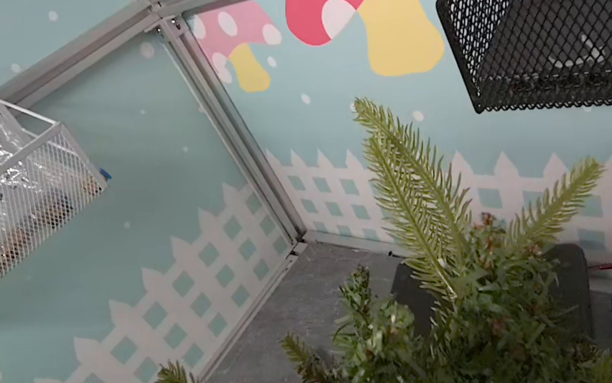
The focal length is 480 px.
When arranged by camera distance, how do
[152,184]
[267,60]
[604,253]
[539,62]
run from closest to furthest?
[539,62]
[604,253]
[267,60]
[152,184]

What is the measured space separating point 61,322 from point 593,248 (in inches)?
27.26

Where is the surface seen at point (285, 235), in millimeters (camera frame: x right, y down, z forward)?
(-33, 80, 938)

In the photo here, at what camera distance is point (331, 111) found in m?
0.682

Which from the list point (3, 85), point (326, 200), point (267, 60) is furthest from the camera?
point (326, 200)

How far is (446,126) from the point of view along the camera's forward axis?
0.574m

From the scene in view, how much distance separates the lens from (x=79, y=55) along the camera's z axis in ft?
2.184

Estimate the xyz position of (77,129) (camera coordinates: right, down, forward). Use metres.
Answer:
(-0.286, -0.071, 0.684)

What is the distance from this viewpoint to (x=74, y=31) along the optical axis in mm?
682

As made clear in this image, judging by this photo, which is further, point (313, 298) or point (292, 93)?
point (313, 298)

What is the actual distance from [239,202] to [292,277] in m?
0.154

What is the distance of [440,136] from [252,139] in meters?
0.356

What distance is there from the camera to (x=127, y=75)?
2.369ft

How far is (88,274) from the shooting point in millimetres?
702

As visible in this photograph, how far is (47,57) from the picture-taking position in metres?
0.652

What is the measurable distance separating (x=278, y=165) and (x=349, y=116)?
214 mm

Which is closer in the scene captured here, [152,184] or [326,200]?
[152,184]

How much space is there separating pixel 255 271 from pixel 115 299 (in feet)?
0.797

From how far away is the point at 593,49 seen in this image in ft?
0.803

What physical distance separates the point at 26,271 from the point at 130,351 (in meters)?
0.181

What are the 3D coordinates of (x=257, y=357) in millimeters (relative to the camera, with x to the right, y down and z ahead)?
(-67, 231, 721)

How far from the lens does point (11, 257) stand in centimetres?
51.0

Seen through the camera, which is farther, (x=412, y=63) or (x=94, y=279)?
(x=94, y=279)
